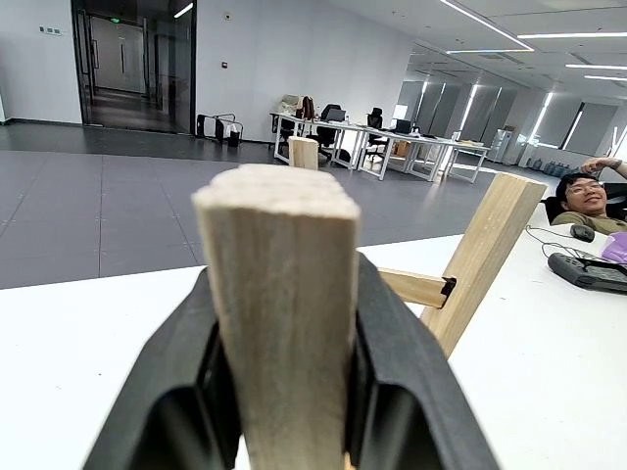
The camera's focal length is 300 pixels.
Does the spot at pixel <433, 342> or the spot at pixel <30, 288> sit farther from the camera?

spot at pixel <30, 288>

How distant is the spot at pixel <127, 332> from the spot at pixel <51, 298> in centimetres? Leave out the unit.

11.2

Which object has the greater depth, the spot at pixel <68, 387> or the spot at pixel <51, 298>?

spot at pixel <51, 298>

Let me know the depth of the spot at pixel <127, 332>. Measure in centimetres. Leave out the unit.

31.5

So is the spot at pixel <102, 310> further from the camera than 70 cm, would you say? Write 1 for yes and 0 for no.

0

